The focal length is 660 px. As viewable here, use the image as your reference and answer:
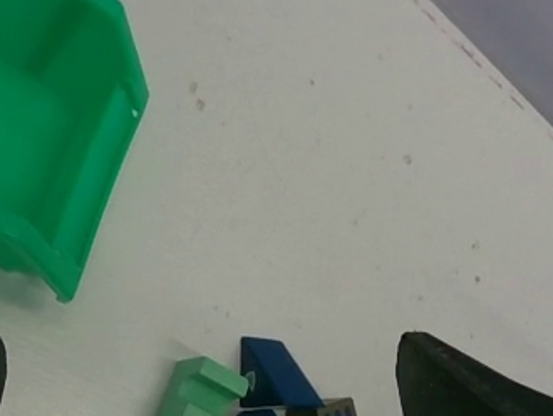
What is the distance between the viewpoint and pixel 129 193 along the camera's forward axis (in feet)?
1.18

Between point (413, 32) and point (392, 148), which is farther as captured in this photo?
point (413, 32)

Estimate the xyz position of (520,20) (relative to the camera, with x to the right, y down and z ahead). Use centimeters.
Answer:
(21.1, -16.1, 60.0)

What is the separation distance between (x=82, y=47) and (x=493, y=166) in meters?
0.39

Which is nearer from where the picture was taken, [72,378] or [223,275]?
[72,378]

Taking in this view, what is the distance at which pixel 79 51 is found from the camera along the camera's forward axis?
31.2 centimetres

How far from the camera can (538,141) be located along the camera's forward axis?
63.5 centimetres

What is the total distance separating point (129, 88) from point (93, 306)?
111 mm

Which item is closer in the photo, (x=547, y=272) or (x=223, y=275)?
(x=223, y=275)

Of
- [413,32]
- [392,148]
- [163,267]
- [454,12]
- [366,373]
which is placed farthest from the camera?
[454,12]

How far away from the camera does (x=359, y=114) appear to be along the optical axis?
1.613 ft

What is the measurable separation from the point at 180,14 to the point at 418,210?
0.22 meters

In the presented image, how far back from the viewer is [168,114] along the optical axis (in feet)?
1.28

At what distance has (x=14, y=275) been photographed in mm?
307

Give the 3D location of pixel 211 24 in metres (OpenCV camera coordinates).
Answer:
(-0.042, -0.117, 0.430)

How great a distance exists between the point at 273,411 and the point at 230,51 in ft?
0.75

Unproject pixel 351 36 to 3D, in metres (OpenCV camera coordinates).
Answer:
(0.055, -0.128, 0.511)

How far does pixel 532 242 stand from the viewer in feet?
1.91

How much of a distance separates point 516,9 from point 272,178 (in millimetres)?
308

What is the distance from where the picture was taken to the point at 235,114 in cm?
42.1

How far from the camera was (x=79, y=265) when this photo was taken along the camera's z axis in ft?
0.96

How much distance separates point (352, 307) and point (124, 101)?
204 millimetres

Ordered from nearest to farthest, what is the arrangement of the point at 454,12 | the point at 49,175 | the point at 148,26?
the point at 49,175, the point at 148,26, the point at 454,12
